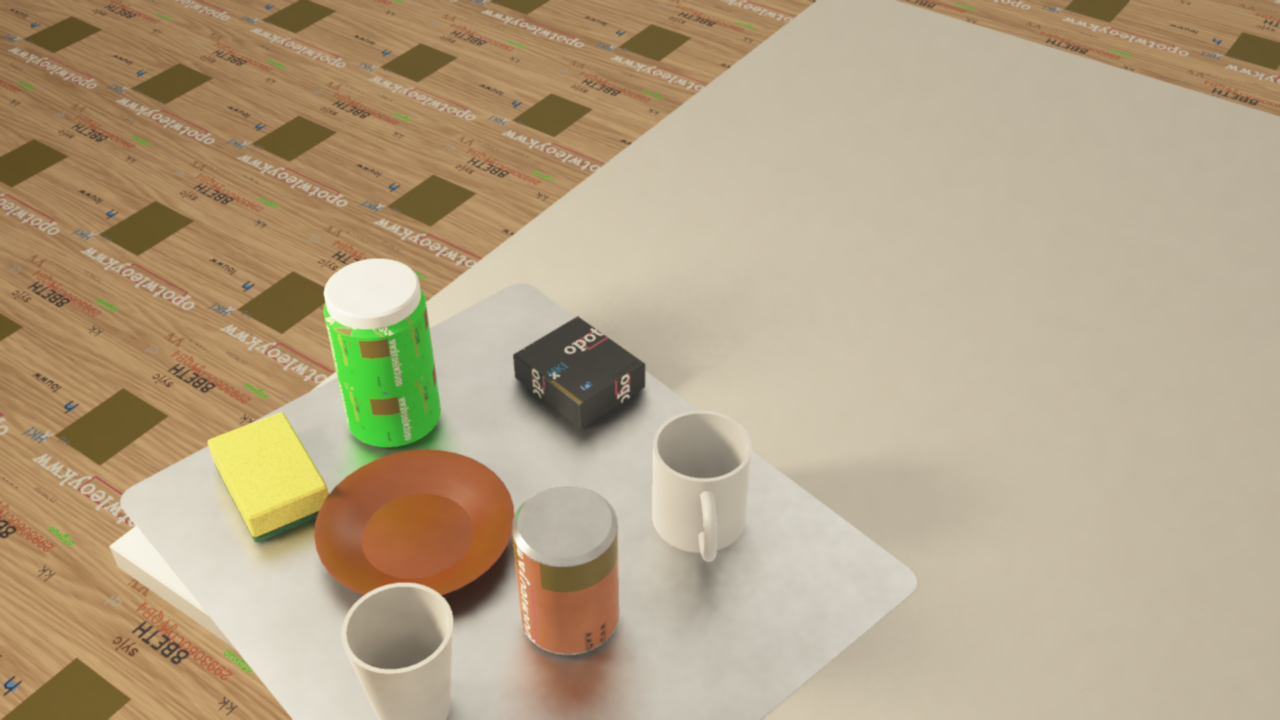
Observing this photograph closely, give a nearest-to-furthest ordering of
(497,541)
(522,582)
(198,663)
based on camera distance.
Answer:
(522,582)
(497,541)
(198,663)

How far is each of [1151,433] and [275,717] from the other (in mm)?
1221

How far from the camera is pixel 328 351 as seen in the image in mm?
2357

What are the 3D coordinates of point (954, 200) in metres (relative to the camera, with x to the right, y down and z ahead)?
(0.333, -0.169, 1.403)

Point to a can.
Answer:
[567,569]

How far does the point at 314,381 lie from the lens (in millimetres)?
2299

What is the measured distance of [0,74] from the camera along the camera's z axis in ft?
10.076

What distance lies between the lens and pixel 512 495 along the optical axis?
1.093 metres

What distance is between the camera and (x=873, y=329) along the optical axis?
4.096 ft

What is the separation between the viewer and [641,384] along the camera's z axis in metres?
1.181

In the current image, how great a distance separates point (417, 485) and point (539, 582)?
0.210 meters

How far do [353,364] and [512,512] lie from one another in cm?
17.5

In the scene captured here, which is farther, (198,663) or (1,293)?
(1,293)

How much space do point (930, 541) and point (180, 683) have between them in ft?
3.979

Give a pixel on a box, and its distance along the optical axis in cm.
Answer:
[579,371], 116.0 cm

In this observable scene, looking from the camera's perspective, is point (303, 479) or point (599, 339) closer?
point (303, 479)

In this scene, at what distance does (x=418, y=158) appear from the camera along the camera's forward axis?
2812mm

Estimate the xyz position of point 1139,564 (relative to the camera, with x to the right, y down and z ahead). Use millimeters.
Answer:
(392, 160, 1040)

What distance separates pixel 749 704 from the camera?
3.100 feet
